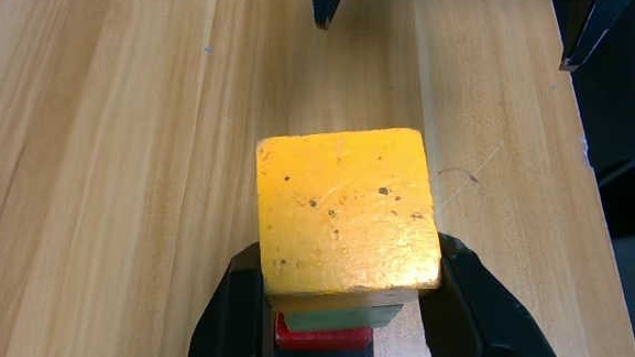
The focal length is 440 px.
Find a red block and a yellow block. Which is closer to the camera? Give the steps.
Red block: pixel (351, 338), depth ≈ 17.8 cm
Yellow block: pixel (348, 236), depth ≈ 10.8 cm
Depths: 10.8 < 17.8
Closer to the camera: yellow block
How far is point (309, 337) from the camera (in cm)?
17.8
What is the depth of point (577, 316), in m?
0.21
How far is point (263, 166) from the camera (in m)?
0.11
